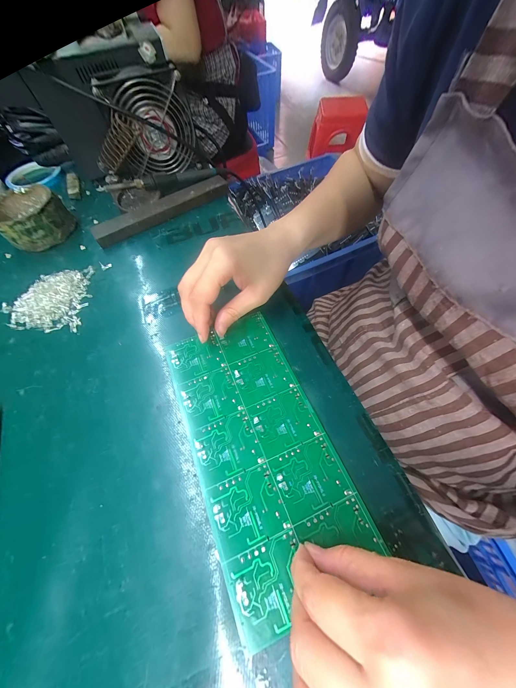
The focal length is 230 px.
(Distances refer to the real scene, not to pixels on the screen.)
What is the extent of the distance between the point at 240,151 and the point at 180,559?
1.149 meters

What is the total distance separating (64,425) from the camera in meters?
0.215

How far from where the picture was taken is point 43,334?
0.262 metres

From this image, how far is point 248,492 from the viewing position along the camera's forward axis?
0.178 meters

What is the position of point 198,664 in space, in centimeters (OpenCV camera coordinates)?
(-3.7, 19.8, 14.4)

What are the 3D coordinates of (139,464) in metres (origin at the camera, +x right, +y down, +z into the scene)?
(-0.101, 0.102, 0.199)

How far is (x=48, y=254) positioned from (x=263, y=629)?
0.457m

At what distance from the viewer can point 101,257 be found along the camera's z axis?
31.6 cm

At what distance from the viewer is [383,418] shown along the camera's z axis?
0.254 metres

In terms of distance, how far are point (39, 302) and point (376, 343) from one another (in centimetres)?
39.5

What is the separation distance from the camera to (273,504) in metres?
0.174

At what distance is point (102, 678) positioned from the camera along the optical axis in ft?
0.469

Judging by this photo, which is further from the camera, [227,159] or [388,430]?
[227,159]

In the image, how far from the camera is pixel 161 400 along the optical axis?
22.6cm

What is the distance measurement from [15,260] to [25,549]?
342mm

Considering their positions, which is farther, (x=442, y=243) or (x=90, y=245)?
(x=90, y=245)

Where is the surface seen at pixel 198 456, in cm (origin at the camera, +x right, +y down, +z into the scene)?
(-4.9, 9.2, 19.1)

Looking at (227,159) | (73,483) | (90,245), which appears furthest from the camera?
(227,159)

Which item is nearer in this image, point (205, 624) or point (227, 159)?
point (205, 624)

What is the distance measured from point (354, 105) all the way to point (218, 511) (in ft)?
5.870

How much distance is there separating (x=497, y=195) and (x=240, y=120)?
1028 mm

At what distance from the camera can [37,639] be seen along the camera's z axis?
0.151m

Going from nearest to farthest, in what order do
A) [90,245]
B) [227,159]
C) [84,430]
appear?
1. [84,430]
2. [90,245]
3. [227,159]
